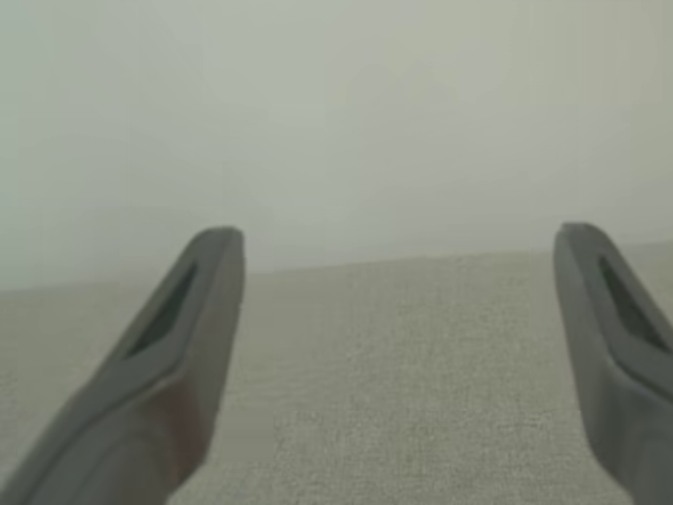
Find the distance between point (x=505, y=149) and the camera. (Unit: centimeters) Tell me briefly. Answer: That's 46.5 cm.
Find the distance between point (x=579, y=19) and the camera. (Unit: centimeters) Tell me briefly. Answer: That's 42.9 cm.
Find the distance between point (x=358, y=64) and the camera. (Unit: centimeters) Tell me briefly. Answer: That's 45.7 cm.
